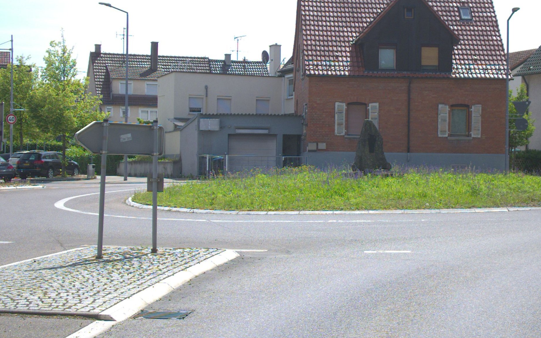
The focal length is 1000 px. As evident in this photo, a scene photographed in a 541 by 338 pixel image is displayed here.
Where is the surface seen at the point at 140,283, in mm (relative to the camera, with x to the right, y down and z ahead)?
(-1368, 1192, 10451)

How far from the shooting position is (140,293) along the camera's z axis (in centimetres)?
979

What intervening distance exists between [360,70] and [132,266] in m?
34.9

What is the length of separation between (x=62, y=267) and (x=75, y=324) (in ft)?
10.6

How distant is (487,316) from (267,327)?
76.1 inches

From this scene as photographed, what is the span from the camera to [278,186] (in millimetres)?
26492

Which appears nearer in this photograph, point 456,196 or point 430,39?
point 456,196

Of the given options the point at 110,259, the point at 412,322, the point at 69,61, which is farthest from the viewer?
the point at 69,61

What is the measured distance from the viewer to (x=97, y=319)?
28.1 ft

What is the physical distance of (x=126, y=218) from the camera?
71.0 ft

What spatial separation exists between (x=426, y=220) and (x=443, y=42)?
27946 millimetres

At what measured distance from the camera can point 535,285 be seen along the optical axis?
10.5m

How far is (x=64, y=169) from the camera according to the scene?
5305 cm

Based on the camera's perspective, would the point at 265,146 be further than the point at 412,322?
Yes

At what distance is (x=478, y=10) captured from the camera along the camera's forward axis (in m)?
48.9

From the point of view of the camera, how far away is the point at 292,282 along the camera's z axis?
11.1 metres

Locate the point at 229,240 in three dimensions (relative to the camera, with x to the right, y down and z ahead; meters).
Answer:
(-0.68, 1.17, 16.28)

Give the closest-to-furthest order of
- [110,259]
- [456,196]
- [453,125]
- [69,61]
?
[110,259] < [456,196] < [453,125] < [69,61]

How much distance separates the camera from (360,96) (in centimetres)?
4582

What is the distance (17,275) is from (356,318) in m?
4.15

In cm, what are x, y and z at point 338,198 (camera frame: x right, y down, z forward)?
(163, 71, 2400)

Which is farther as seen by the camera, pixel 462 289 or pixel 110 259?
pixel 110 259

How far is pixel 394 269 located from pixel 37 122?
5166cm
